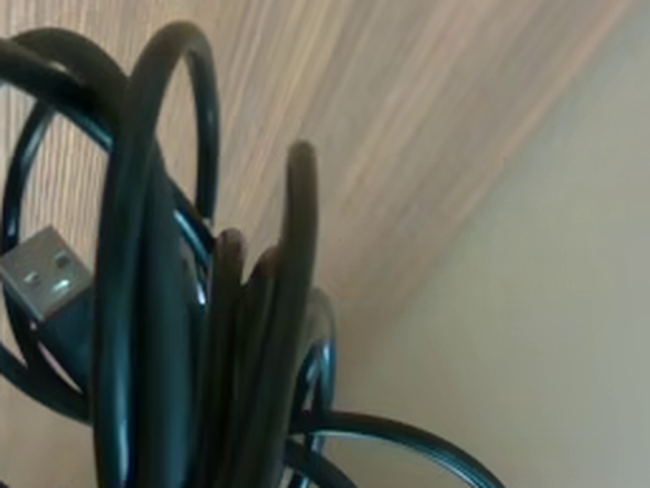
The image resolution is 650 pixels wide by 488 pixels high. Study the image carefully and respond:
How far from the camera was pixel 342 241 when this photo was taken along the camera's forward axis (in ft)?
1.68

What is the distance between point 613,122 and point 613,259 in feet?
0.29

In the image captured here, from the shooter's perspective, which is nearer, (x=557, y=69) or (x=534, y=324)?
(x=557, y=69)

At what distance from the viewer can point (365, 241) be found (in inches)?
21.13

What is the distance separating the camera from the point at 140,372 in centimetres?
7.4

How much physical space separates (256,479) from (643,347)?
53.9 centimetres

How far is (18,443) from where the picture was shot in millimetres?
456

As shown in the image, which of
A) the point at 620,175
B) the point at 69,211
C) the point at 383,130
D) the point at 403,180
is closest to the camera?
the point at 69,211

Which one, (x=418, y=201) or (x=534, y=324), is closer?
(x=418, y=201)

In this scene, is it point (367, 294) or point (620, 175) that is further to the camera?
point (367, 294)

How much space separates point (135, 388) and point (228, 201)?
30.7 cm

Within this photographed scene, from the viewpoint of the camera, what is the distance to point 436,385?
73.1cm

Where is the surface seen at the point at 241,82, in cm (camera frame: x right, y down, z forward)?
(-3.2, -6.0, 30.9)

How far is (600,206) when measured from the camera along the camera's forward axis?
0.55m

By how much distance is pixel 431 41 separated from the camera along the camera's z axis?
37.6 centimetres

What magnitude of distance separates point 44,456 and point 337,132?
282 mm

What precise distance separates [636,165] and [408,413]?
0.34 metres

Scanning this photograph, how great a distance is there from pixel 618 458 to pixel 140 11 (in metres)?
0.50

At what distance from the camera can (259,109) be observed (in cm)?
33.2

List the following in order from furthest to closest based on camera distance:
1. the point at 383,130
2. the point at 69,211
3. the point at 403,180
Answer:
the point at 403,180 > the point at 383,130 > the point at 69,211

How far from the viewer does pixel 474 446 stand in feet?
2.38

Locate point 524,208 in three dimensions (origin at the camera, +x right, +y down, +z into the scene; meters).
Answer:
(0.133, -0.023, 0.594)

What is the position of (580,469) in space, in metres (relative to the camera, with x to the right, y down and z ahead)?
(0.188, 0.170, 0.646)
